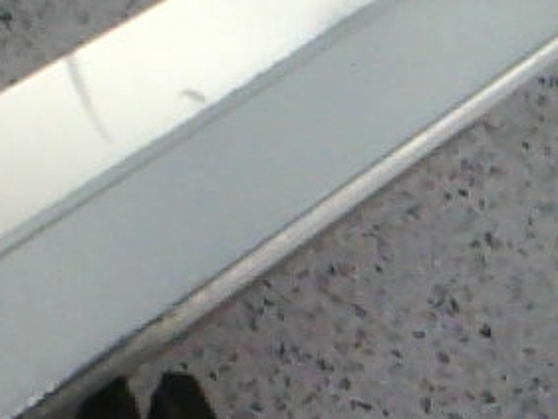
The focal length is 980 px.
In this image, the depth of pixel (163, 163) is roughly 12.5 cm.
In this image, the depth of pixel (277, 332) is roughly 17.9 cm.
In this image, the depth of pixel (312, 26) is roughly 15.3 cm.
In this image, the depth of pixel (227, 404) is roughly 17.1 cm.
